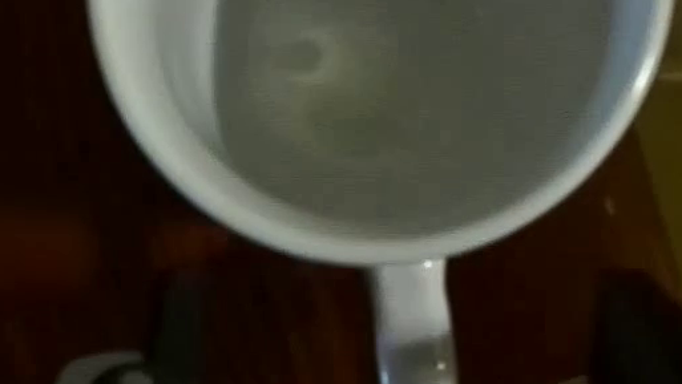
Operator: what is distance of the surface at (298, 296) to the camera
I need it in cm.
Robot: 24.7 centimeters
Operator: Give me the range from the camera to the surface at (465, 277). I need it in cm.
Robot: 24.4 centimeters
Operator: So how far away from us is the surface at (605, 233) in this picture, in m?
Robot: 0.244 meters
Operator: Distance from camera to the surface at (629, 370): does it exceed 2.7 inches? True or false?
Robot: true
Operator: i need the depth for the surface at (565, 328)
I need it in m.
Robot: 0.242 meters
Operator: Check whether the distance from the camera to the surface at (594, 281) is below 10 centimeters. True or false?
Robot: false
